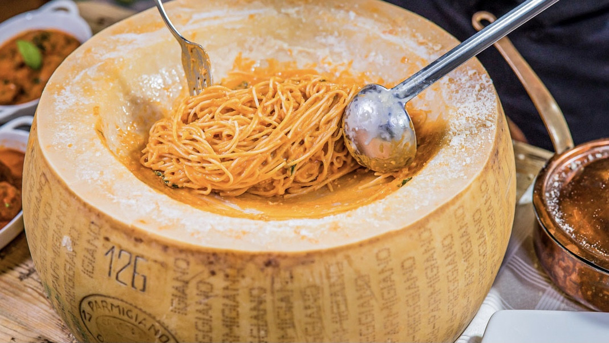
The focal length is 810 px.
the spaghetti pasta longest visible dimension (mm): 175
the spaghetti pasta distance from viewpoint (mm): 721
